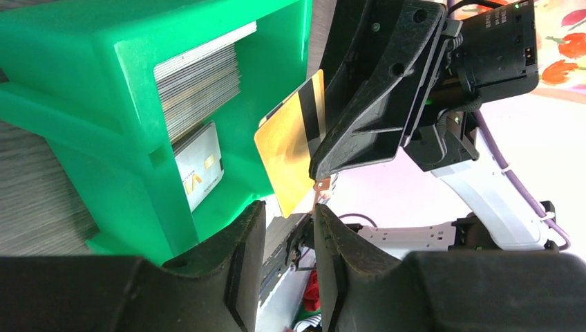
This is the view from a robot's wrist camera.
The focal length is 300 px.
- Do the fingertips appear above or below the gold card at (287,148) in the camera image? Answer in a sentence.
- In the camera image, the fingertips are below the gold card at (287,148).
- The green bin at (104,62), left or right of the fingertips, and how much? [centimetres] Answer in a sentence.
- Relative to the jaws, the side-to-side position of the green bin at (104,62) is 4.0 centimetres left.
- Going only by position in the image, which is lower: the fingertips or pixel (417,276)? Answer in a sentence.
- Pixel (417,276) is lower in the image.
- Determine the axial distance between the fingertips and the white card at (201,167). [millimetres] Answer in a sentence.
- Looking down the gripper's axis, the fingertips are behind the white card at (201,167) by 57 millimetres.
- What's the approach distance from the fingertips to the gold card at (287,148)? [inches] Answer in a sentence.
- For the fingertips to be even with the gold card at (287,148), the arm must advance 1.3 inches.
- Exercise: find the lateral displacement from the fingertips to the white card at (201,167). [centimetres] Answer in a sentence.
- To line the gripper up with the white card at (201,167), it needs to move 6.3 centimetres left.
